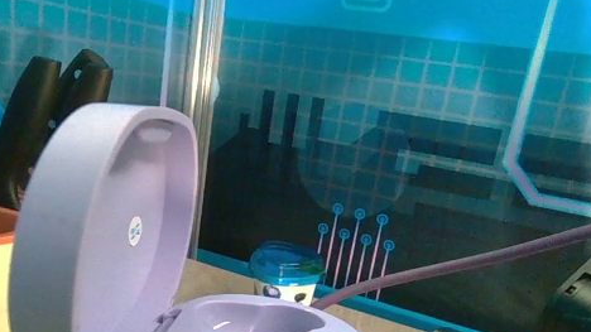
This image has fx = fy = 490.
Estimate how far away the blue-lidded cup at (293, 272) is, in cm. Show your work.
Actual size ≈ 9.2 cm
Edges: (249, 263), (323, 279)
Size in pixels = √((323 − 249)² + (279 − 263)²) = 76 px
Depth = focal length × actual size ÷ size in pixels = 490 × 9.2 ÷ 76 = 59.3 cm
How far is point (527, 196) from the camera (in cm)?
68.9
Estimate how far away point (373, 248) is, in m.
0.80
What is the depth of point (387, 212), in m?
0.78
